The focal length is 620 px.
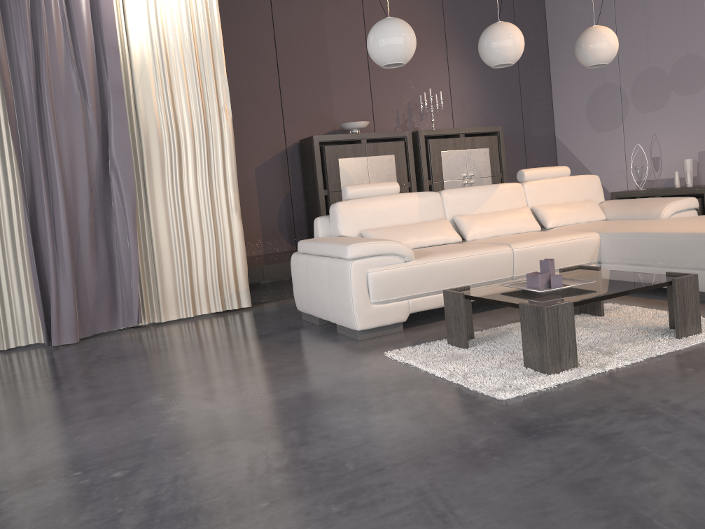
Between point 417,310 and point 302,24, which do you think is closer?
point 417,310

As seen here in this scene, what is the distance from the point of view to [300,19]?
601 centimetres

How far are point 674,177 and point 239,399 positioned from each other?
5.01 m

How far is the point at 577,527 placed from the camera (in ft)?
4.64

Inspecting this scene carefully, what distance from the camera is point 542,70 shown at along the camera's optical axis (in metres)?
7.36

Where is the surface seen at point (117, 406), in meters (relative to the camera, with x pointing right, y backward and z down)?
(-0.99, -2.64, 0.60)

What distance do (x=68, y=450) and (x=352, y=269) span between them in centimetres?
161

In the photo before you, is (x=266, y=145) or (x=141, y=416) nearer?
(x=141, y=416)

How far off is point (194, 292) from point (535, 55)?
5.09 metres

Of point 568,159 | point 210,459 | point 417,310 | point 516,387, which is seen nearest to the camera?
point 210,459

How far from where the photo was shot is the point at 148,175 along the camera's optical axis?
4.37 metres

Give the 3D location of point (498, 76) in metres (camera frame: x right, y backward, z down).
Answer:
(1.69, -7.09, -2.18)

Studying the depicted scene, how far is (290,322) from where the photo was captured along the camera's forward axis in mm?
4061

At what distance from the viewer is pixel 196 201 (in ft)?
14.9

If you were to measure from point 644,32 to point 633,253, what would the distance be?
138 inches

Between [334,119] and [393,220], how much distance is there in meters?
2.45

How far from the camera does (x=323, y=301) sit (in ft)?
12.0

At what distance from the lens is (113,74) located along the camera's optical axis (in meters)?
4.10

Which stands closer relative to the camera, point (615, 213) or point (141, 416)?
point (141, 416)

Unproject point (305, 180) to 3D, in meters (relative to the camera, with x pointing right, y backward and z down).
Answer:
(-0.46, -6.03, -0.83)

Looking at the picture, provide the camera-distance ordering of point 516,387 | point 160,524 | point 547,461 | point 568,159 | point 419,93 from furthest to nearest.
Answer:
point 568,159
point 419,93
point 516,387
point 547,461
point 160,524

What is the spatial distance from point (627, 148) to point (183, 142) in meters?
4.70

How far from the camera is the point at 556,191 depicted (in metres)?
4.75
